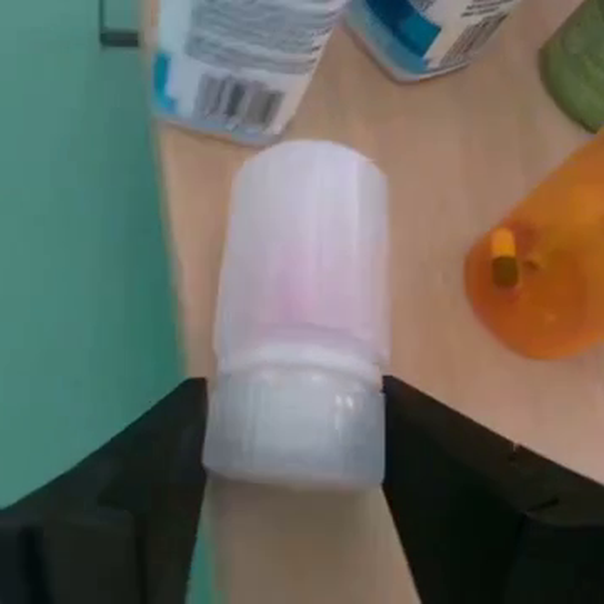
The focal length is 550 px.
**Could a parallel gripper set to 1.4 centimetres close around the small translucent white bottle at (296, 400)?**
No.

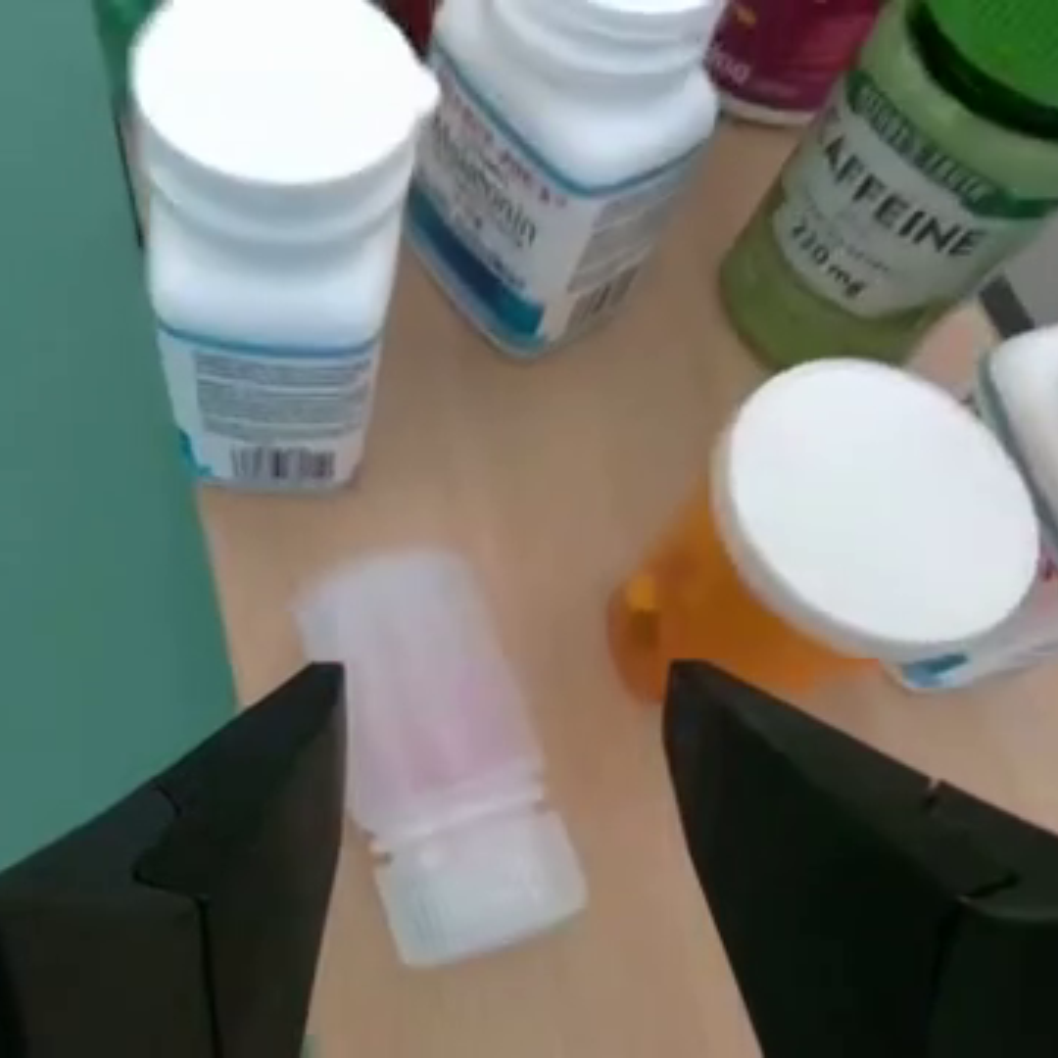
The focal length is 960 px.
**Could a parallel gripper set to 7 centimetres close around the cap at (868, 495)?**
Yes.

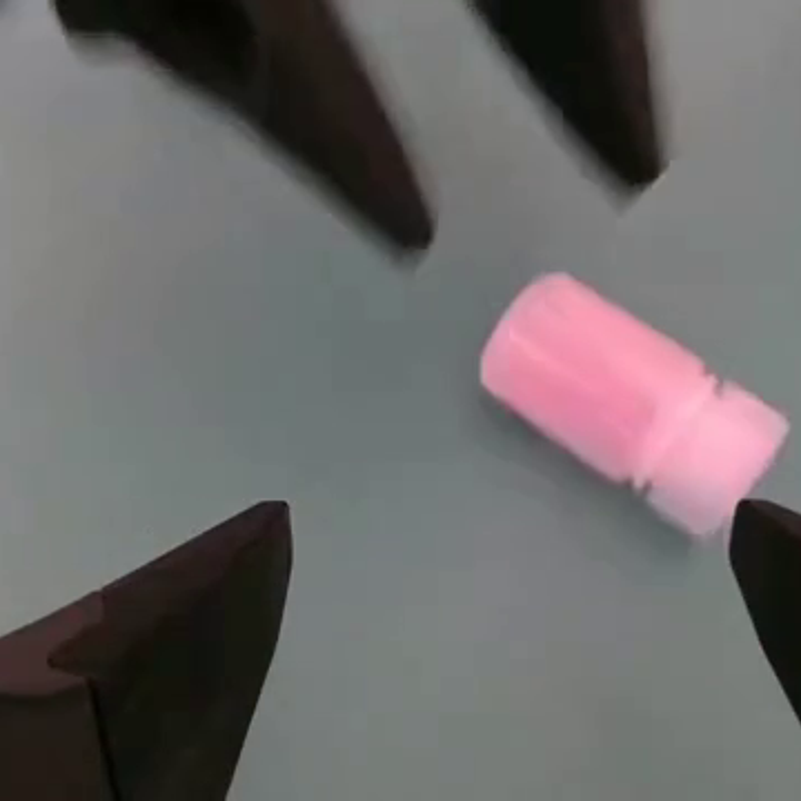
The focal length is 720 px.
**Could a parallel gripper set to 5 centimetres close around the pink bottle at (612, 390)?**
Yes.

